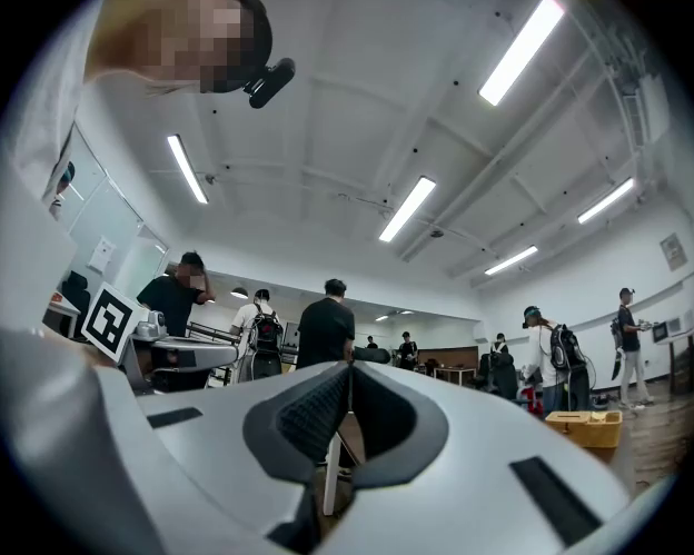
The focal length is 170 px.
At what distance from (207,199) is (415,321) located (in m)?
6.44

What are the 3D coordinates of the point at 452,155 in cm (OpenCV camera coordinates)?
(147.8, -174.5, 182.8)

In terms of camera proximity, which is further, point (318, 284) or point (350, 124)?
point (318, 284)

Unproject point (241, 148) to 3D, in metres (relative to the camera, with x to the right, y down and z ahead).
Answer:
(-1.777, -2.175, 2.157)

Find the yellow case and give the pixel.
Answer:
[582,429]

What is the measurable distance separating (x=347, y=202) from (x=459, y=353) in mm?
5473

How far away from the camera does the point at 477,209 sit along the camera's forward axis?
7.931 ft

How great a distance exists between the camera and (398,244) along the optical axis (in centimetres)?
379.1

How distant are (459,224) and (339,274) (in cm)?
263.4

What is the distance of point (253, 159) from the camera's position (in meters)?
2.36

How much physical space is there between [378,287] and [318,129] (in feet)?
10.13

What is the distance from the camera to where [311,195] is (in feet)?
9.80

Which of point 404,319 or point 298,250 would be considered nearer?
point 298,250

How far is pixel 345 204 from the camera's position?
306.1cm

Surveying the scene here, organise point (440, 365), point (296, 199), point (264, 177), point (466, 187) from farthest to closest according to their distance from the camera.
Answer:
point (440, 365) → point (296, 199) → point (264, 177) → point (466, 187)

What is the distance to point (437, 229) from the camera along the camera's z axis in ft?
7.88

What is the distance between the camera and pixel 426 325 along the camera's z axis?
5554 millimetres

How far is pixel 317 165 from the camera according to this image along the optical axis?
2.47 meters
